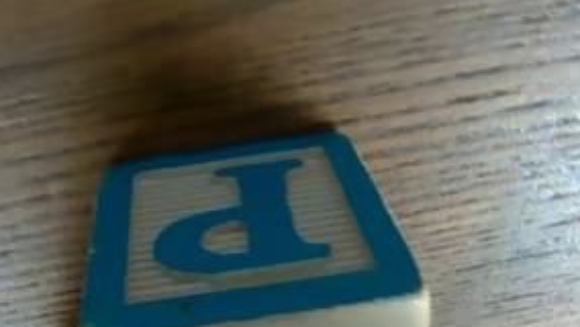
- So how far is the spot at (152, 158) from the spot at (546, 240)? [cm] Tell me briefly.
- Roughly 5.5cm.
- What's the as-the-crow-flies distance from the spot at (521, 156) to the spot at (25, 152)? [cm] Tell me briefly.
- Around 6.1cm.
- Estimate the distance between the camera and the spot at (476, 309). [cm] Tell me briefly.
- Close to 9.9cm.
